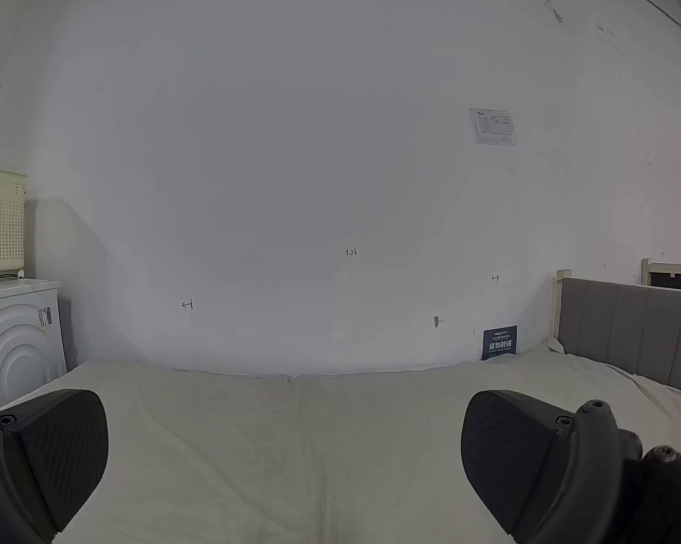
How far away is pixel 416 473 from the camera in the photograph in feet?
1.92

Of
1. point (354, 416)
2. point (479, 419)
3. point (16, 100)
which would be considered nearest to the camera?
point (479, 419)

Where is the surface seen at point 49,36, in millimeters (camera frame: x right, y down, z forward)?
(-1654, -1377, 920)

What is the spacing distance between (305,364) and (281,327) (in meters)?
0.18

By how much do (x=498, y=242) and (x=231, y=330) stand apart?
1.14 m

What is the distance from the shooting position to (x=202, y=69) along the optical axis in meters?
1.07

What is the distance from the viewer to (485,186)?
4.024ft

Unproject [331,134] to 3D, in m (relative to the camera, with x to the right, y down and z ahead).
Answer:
(-0.022, -0.532, 1.149)

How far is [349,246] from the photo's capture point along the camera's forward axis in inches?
46.81

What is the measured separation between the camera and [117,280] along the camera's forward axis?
43.76 inches

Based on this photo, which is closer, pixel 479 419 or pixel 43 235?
pixel 479 419

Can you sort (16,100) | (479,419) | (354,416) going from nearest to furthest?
1. (479,419)
2. (354,416)
3. (16,100)

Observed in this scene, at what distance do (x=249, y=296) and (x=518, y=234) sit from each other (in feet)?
3.77

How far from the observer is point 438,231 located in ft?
4.00

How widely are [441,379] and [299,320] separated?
0.57m

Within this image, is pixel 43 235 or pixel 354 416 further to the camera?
pixel 43 235

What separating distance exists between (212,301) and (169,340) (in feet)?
0.85

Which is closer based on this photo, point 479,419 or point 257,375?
point 479,419

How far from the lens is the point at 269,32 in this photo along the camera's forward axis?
1082mm

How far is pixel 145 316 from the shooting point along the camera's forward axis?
113.3 centimetres

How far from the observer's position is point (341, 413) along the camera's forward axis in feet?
2.83

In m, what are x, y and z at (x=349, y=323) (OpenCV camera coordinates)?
(0.037, 0.196, 1.207)

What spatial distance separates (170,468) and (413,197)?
1165 millimetres
